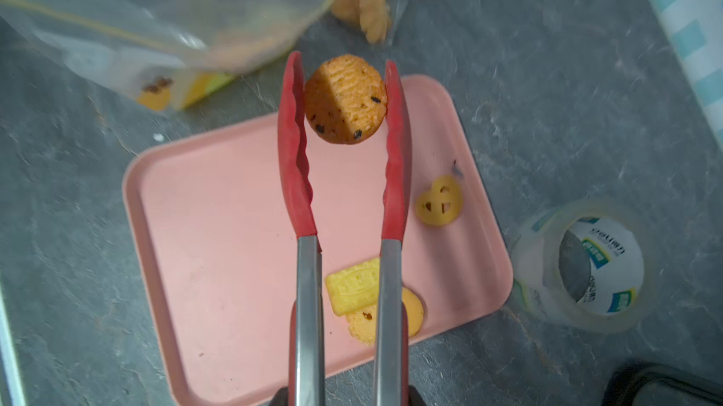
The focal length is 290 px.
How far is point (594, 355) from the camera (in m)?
0.275
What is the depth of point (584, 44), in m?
0.315
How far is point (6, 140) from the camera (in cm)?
25.4
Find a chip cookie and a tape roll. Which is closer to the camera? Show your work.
Chip cookie: pixel (344, 92), depth: about 13.6 cm
Tape roll: pixel (610, 231), depth: about 25.3 cm
Depths: 13.6 < 25.3
Closer: chip cookie
